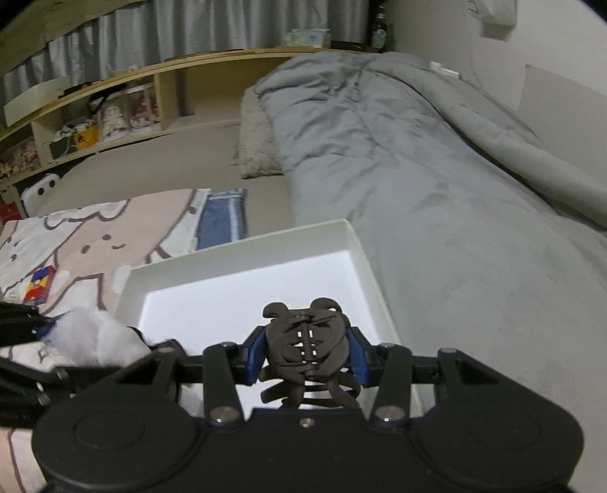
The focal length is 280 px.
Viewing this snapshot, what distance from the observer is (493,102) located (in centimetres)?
52.2

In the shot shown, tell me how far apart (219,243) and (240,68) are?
102.6cm

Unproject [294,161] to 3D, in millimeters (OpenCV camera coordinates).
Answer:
(-33, -211, 552)

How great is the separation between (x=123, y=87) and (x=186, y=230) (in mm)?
969

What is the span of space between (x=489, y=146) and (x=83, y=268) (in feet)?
2.604

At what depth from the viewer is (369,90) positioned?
595 mm

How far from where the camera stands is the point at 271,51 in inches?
31.87

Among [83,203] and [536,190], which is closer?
[536,190]

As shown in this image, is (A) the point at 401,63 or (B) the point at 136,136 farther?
(B) the point at 136,136

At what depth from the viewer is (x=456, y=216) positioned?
0.920 ft

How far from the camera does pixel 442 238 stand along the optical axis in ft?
0.871

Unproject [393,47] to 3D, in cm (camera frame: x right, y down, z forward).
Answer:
(39.2, -102.4, 100.5)

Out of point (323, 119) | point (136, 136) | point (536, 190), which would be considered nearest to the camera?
point (536, 190)

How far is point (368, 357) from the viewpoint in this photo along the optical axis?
0.100 m

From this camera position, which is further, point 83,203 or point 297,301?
point 83,203

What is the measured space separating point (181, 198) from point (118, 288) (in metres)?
0.252

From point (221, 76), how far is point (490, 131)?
45.25 inches

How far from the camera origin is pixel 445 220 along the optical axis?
0.280 m

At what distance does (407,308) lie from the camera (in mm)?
251

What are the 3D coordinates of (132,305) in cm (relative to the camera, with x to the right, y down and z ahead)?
(-25.0, 5.7, 33.8)

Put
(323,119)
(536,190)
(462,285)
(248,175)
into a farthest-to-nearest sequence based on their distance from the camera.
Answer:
1. (248,175)
2. (323,119)
3. (536,190)
4. (462,285)

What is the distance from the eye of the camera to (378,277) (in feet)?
1.000

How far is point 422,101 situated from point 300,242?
0.475 meters
